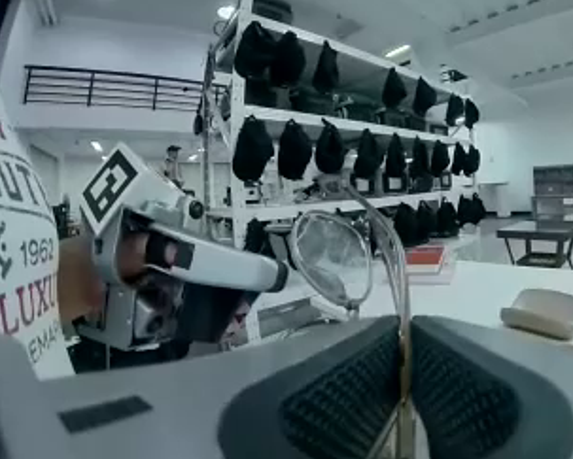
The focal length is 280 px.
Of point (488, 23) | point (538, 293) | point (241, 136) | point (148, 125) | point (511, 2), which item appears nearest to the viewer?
point (538, 293)

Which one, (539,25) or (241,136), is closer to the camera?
(241,136)

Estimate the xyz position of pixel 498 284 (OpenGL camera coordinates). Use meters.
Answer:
(0.619, -0.201, -0.717)

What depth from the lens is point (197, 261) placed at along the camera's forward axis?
8.89 inches

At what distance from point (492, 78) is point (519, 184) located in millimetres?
2175

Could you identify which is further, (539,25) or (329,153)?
(539,25)

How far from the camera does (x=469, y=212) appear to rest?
6.044 ft

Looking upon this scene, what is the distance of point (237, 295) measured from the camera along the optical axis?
0.25 meters

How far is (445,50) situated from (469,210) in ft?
6.61

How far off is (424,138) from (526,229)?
3.915 feet

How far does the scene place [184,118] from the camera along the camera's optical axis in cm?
657.8

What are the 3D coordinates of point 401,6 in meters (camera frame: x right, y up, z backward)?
(0.937, 2.156, -2.086)

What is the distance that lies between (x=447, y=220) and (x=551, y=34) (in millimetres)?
2870

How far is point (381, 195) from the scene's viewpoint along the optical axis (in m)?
1.71

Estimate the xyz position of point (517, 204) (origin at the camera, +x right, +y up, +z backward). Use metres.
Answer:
(4.112, 0.300, -4.048)

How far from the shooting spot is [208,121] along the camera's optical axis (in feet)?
5.12

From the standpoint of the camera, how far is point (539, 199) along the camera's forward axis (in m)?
3.68

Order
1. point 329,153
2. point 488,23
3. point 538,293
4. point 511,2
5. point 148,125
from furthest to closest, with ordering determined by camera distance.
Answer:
point 148,125, point 488,23, point 511,2, point 329,153, point 538,293

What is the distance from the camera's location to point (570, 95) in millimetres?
2720

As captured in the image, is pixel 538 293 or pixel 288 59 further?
pixel 288 59

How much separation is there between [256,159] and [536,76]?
4.63 m

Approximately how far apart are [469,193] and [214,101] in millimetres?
1922

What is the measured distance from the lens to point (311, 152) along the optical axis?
3.939 ft
